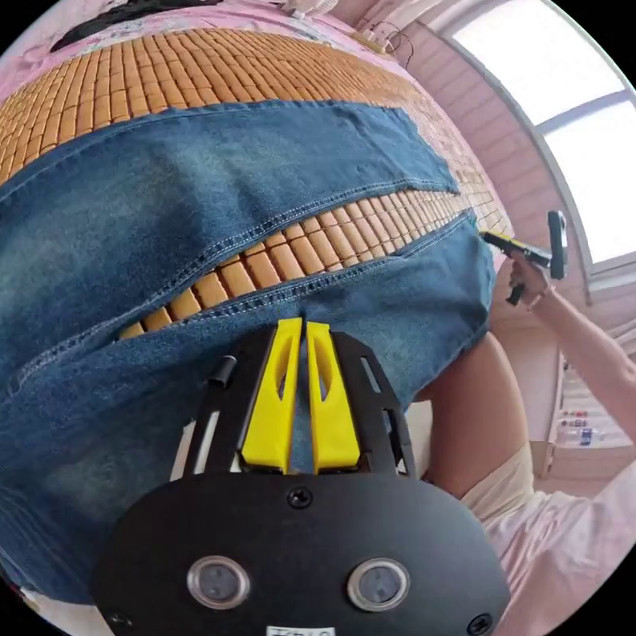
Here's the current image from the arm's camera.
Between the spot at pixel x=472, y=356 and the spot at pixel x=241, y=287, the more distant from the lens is the spot at pixel x=472, y=356.
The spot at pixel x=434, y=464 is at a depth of 12 inches.
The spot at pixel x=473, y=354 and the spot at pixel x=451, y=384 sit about 2 inches from each other.
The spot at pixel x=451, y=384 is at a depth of 12 inches.
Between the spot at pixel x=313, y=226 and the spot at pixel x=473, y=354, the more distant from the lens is the spot at pixel x=473, y=354.
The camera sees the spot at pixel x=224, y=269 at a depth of 6 inches.
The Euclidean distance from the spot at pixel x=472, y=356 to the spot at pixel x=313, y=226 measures 12 inches.
